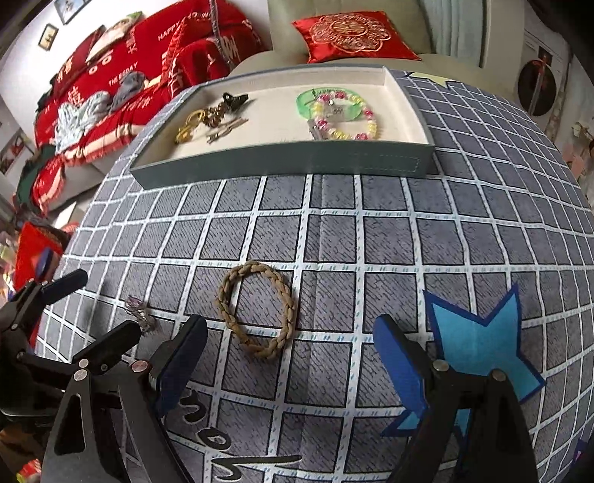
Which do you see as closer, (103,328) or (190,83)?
(103,328)

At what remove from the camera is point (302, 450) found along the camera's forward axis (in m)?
0.088

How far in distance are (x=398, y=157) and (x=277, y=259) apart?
116 mm

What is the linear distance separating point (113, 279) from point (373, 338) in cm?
22.0

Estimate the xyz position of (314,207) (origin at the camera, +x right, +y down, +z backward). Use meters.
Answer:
(0.013, -0.024, -0.167)

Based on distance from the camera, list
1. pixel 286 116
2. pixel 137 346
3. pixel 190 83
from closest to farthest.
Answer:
1. pixel 137 346
2. pixel 286 116
3. pixel 190 83

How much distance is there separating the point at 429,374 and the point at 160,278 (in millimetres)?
183

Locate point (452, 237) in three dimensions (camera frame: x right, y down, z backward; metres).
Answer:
(0.111, -0.005, -0.139)

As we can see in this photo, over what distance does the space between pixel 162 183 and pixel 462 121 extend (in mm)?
363

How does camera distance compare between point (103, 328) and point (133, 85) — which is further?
point (133, 85)

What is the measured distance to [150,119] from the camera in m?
0.785

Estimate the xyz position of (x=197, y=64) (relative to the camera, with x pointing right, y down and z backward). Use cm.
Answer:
(-35.2, -65.5, -61.3)

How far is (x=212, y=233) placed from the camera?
17.2cm

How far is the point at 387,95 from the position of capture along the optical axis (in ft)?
0.817

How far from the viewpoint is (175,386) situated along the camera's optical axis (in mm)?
68

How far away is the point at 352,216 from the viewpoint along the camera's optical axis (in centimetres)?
16.0

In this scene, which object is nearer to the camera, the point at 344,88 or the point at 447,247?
the point at 447,247

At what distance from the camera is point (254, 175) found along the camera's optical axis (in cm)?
19.7

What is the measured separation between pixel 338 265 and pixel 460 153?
0.588 ft

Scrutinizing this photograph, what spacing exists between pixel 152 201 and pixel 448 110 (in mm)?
378

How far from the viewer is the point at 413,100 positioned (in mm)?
243

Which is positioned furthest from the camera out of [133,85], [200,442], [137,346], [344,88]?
[133,85]

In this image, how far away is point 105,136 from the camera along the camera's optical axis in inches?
32.00
